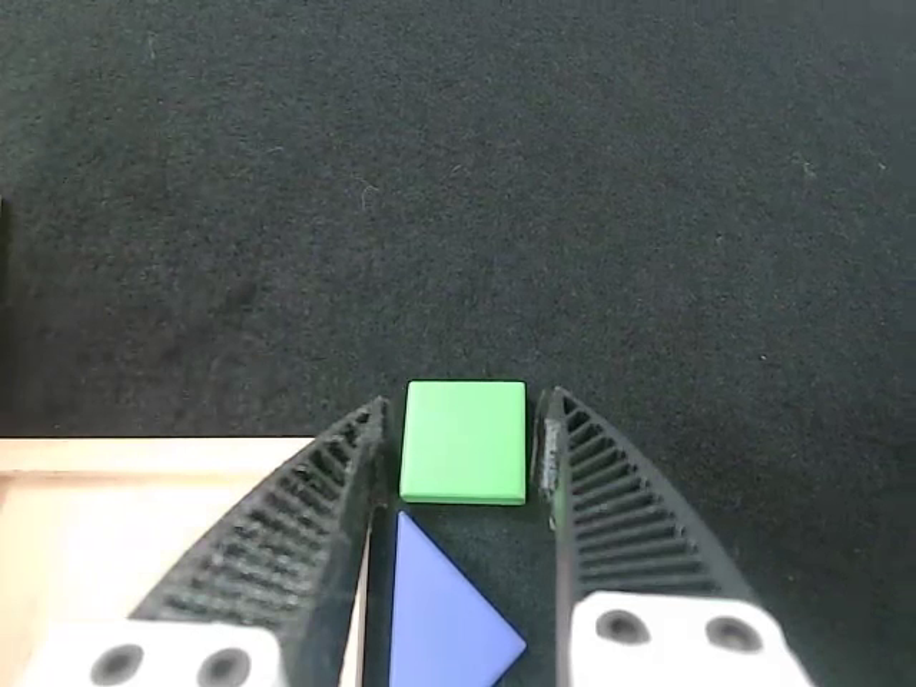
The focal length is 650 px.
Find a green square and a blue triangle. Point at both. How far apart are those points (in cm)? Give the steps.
Green square: at (463, 441), depth: about 18.6 cm
Blue triangle: at (444, 614), depth: about 17.1 cm
Gap in the image plane: about 4.3 cm
Depth gap = 18.6 - 17.1 = 1.5 cm
Straight-line distance = sqrt(gap in the image plane^2 + depth gap^2) = sqrt(4.3^2 + 1.5^2) = 4.6 cm
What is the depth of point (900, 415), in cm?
19.7
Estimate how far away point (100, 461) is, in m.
0.198
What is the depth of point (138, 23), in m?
0.291
